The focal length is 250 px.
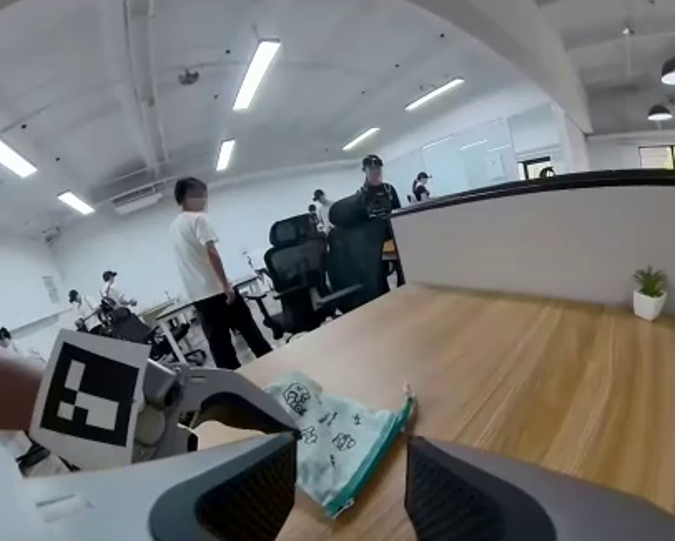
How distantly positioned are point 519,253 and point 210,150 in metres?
6.28

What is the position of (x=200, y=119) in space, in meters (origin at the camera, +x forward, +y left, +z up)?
(3.992, 2.398, 2.736)

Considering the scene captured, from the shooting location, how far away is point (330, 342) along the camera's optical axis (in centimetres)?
58.4

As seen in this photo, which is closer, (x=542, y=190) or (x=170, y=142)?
(x=542, y=190)

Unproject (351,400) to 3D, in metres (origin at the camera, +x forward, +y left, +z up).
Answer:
(0.323, -0.019, -0.183)

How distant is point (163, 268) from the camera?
195.99 inches

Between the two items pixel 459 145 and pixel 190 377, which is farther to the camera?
pixel 459 145

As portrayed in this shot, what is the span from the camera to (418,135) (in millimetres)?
5613

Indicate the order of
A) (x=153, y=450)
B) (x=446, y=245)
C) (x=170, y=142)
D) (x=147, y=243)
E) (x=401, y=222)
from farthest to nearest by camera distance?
(x=147, y=243) > (x=170, y=142) > (x=401, y=222) > (x=446, y=245) > (x=153, y=450)

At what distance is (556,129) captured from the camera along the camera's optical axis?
346.1cm

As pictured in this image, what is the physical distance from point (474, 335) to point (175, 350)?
9.883 ft

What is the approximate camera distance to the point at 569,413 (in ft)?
0.62

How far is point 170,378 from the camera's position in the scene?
14.7 centimetres

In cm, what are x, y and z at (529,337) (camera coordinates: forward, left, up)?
(35.6, -33.3, -10.4)

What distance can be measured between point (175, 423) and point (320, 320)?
1682 millimetres

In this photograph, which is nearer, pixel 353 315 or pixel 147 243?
pixel 353 315

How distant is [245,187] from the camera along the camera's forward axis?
562.6 cm

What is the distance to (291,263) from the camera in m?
1.74

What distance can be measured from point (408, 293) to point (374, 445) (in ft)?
1.86

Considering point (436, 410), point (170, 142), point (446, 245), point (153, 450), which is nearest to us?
point (153, 450)

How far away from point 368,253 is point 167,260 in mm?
5310

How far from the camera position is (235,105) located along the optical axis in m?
2.83

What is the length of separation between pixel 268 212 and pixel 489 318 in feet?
19.30
